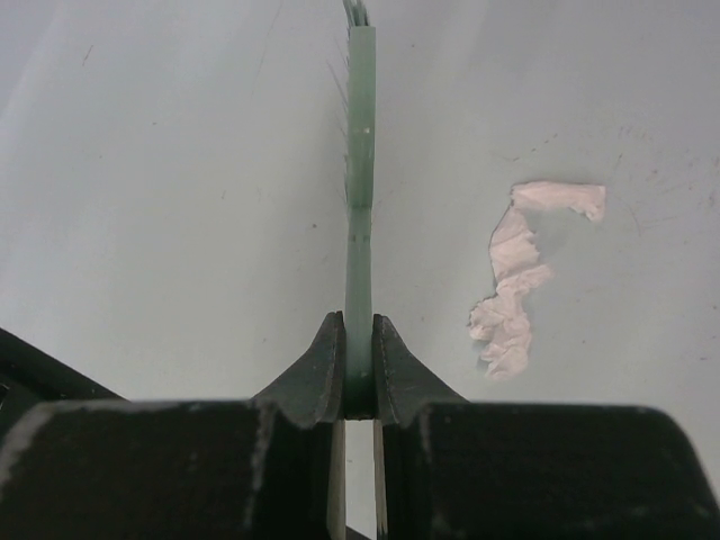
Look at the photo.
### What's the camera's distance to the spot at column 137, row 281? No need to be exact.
18 inches.

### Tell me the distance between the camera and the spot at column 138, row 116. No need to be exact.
19 inches.

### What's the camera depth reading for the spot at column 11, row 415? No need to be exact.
18 inches.

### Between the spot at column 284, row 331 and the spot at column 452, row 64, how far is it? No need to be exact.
13 inches.

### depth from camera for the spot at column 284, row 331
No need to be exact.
18 inches.

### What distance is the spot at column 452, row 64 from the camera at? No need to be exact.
18 inches.

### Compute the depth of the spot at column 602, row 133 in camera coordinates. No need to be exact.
17 inches.

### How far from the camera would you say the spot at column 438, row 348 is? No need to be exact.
17 inches.

